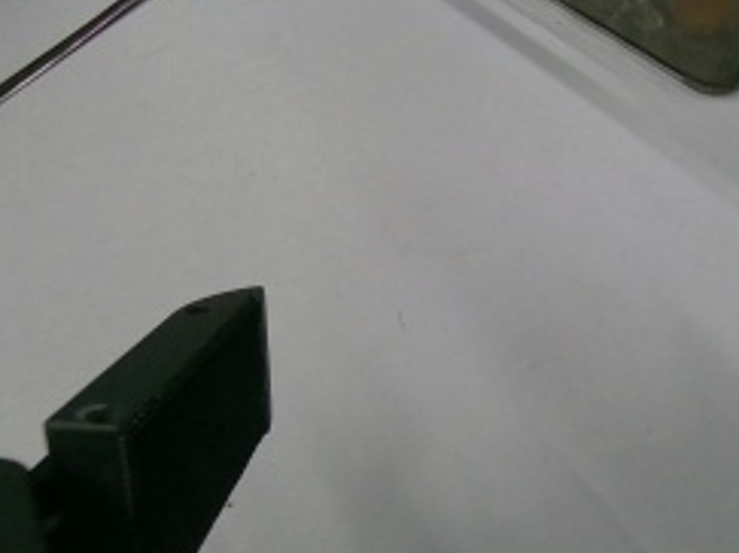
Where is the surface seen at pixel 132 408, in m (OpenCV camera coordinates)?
(-0.023, 0.013, 0.067)

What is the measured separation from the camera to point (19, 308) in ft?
0.596

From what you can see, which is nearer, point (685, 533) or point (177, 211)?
point (685, 533)

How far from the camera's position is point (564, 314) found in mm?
157

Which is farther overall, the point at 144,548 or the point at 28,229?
the point at 28,229

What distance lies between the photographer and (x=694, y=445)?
0.132 metres

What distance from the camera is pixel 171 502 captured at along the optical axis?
0.237 ft

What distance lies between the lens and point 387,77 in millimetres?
226

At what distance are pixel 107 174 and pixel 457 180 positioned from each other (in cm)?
10.6

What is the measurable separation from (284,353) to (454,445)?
4.7 centimetres

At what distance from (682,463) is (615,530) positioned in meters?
0.021

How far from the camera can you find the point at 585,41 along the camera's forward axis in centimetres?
22.6

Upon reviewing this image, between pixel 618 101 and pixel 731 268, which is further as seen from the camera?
pixel 618 101

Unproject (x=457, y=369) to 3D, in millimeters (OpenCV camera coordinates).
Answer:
(21, 21, 152)

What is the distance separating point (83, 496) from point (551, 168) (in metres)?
0.156

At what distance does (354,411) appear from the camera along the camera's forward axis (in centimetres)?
14.9

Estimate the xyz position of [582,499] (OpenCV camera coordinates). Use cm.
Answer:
(4.3, 4.5, 12.9)

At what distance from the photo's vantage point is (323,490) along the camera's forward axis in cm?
13.9

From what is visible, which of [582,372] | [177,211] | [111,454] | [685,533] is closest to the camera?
[111,454]

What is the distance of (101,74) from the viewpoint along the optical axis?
0.246 metres

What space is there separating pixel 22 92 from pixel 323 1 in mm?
112

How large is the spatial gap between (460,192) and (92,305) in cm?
10.1

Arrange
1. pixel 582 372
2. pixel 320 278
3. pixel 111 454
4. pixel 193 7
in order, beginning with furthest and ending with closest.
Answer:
pixel 193 7, pixel 320 278, pixel 582 372, pixel 111 454
